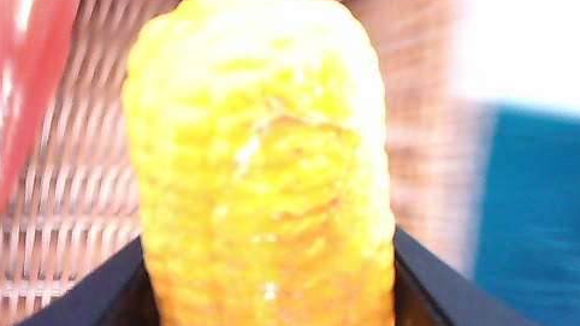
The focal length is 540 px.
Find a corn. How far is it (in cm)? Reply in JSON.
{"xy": [262, 195], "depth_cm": 7.8}
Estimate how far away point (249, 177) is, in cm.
7.8
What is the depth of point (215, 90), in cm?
7.8
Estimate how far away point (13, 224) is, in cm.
19.6
